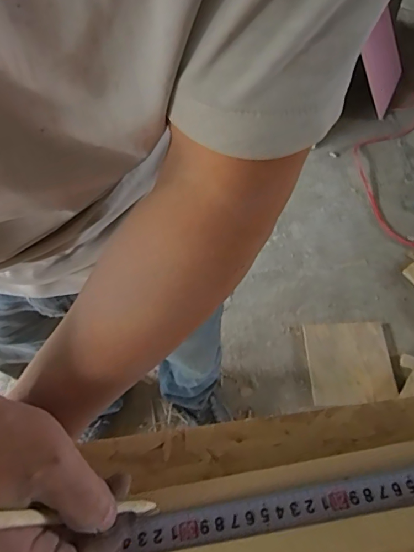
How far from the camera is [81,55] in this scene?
16.0 centimetres

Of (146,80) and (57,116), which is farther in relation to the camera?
(57,116)

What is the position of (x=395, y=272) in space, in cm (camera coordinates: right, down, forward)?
(59.1, -1.2, 132.9)

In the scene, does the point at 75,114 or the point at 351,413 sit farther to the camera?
the point at 351,413

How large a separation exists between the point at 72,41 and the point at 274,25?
0.075 metres

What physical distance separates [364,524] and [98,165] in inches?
10.98

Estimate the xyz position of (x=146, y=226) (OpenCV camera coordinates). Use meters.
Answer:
(-0.030, -0.025, 0.215)

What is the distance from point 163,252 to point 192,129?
0.063 metres

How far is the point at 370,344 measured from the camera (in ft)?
3.824

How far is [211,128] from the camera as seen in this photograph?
0.175m

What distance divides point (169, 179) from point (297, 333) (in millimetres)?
1066

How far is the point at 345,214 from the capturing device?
143.5 centimetres

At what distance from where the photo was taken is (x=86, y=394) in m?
0.266

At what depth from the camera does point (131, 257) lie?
22.8 centimetres

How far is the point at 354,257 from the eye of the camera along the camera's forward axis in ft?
4.448

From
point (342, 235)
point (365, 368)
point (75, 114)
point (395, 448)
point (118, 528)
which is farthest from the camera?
point (342, 235)

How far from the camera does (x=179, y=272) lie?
0.212 meters

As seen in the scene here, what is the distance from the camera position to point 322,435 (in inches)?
13.14

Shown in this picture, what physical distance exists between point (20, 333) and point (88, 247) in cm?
27.7

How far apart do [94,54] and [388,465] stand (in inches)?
12.28

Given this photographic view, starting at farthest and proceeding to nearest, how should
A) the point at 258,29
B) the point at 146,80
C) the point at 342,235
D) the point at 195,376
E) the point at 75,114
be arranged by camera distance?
the point at 342,235 → the point at 195,376 → the point at 75,114 → the point at 146,80 → the point at 258,29

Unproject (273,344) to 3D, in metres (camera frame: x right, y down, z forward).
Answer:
(0.187, 0.187, 1.218)
